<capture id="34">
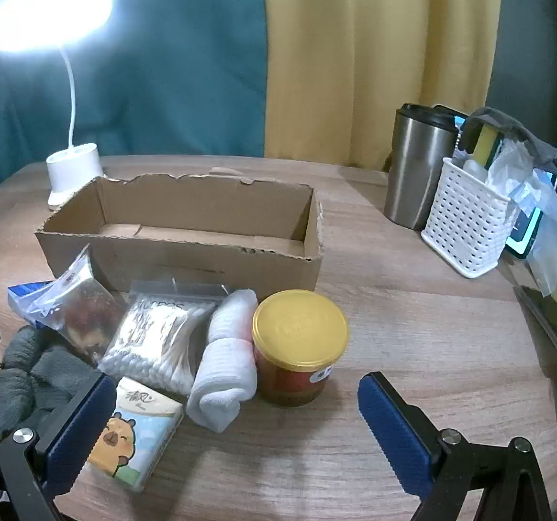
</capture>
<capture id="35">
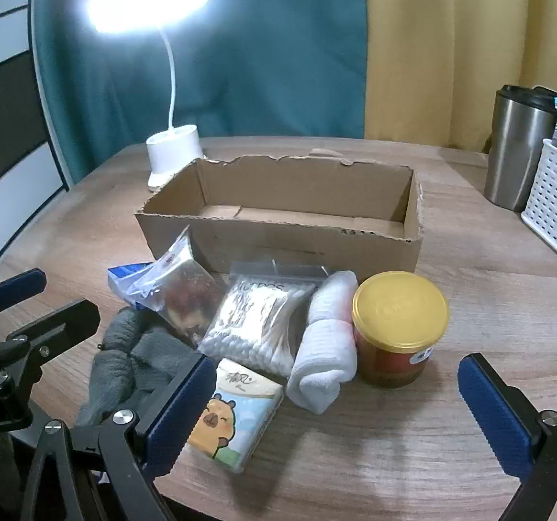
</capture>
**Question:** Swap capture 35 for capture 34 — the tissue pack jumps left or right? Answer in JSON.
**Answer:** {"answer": "left"}

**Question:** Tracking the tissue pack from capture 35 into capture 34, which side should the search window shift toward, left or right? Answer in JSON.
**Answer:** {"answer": "left"}

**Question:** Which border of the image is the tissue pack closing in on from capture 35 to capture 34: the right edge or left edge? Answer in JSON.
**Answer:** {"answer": "left edge"}

